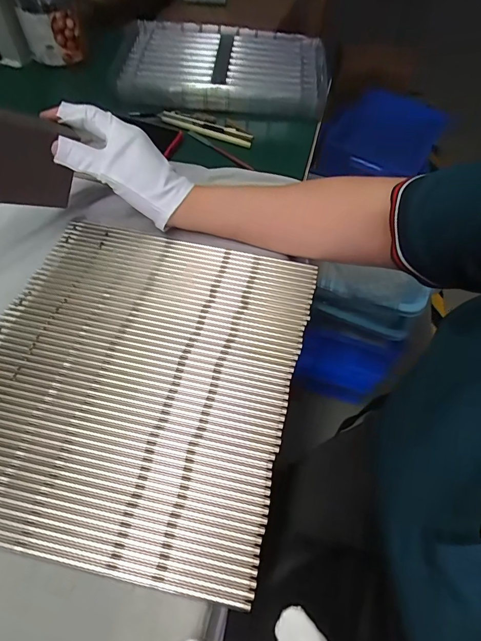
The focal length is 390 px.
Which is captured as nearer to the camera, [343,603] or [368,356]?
[343,603]

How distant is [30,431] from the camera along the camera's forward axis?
285 mm

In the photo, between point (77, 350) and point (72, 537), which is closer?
point (72, 537)

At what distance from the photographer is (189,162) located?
1.483 ft

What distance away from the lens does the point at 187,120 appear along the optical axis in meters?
0.487

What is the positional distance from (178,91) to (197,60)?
71mm

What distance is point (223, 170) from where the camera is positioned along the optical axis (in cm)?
43.1

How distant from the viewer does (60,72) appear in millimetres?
538

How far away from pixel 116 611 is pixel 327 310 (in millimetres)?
639

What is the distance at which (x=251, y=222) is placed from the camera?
14.30 inches

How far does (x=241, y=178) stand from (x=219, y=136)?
86 mm

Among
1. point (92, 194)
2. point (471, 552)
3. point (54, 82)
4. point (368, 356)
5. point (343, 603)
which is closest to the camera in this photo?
point (471, 552)

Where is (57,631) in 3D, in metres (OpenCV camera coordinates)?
(-0.109, 0.184, 0.228)

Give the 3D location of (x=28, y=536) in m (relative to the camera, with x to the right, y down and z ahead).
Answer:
(-0.137, 0.140, 0.250)

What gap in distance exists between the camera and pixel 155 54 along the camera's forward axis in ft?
1.709

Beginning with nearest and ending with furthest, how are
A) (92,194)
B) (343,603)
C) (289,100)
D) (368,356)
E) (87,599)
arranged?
(87,599), (343,603), (92,194), (289,100), (368,356)

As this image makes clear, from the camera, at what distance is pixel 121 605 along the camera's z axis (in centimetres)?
23.6

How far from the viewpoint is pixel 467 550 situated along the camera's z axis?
0.188m

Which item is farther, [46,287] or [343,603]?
[46,287]

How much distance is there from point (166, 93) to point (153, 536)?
1.600 feet

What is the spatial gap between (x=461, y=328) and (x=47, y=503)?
0.966ft

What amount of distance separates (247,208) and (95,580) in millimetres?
309

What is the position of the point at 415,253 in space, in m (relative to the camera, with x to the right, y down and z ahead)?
(0.137, -0.052, 0.300)
